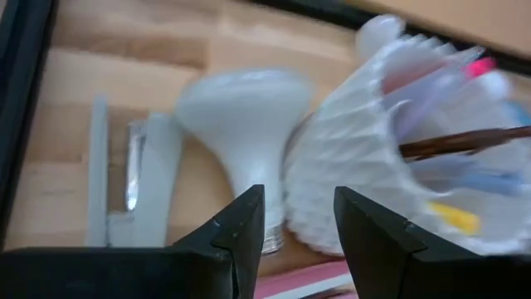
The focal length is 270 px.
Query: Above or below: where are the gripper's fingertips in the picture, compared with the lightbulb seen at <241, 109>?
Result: Below
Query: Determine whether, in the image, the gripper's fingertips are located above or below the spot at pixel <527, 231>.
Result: Above
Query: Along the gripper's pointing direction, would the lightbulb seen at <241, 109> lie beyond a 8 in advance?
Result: No
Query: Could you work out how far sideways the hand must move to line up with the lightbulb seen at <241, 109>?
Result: Left by 0.03 m
